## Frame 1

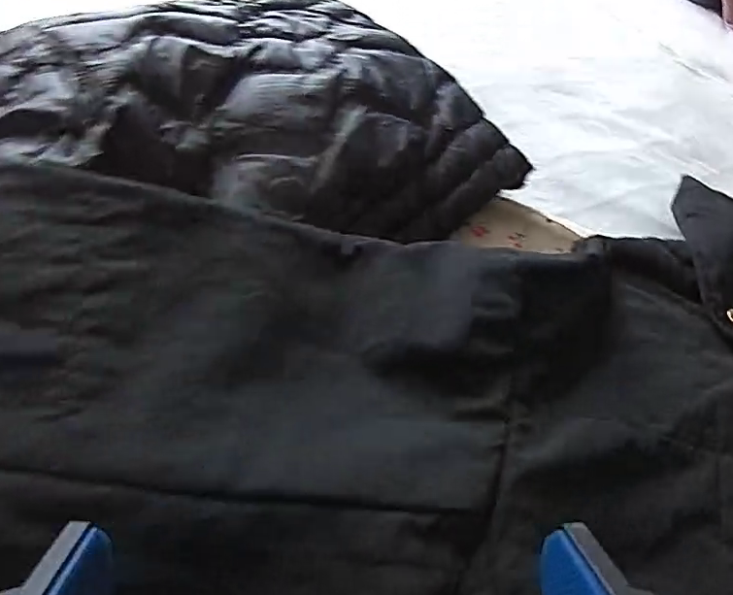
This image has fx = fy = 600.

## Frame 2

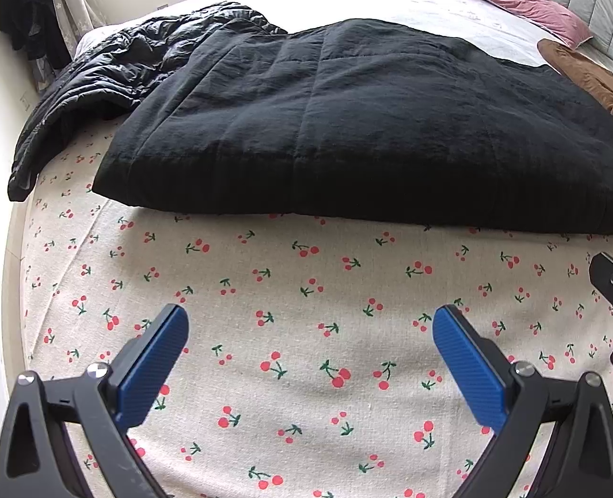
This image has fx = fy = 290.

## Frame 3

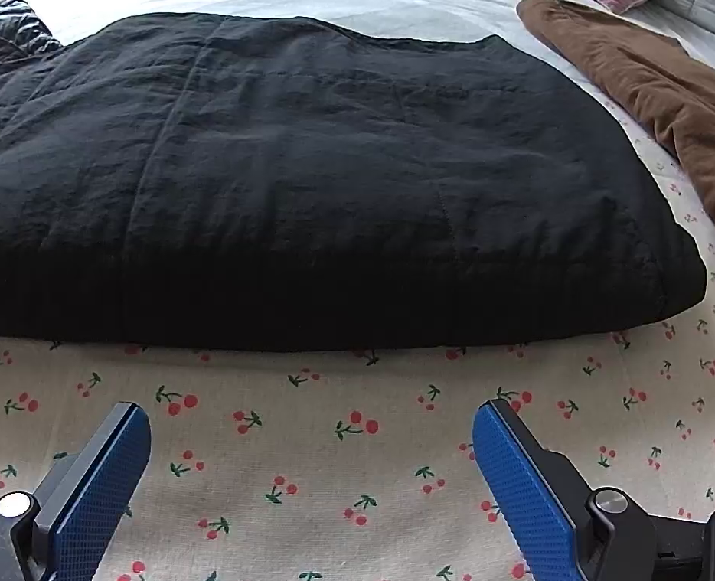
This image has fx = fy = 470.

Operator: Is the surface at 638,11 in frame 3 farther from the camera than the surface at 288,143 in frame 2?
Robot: yes
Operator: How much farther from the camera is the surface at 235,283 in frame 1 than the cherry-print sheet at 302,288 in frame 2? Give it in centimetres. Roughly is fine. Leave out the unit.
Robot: 5
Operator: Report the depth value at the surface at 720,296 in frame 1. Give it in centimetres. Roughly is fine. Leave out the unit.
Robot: 34
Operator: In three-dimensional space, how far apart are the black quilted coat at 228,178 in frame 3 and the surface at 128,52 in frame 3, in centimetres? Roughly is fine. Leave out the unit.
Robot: 19
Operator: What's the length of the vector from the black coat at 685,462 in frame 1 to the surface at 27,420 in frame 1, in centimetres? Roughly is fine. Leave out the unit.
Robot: 28
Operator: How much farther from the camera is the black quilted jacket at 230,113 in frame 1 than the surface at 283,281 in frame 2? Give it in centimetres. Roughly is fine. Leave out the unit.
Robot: 16
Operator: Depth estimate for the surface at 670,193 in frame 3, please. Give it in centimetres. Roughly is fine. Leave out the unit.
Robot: 37
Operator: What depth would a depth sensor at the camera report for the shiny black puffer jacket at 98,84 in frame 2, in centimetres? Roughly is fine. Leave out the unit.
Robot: 27
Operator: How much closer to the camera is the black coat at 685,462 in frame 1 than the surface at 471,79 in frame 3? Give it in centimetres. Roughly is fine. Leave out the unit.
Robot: 5
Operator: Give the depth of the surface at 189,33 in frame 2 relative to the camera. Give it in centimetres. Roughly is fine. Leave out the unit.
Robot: 36
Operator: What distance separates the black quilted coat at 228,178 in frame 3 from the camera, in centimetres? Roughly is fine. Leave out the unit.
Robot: 18
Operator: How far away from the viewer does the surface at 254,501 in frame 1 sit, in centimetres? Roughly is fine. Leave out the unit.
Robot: 18
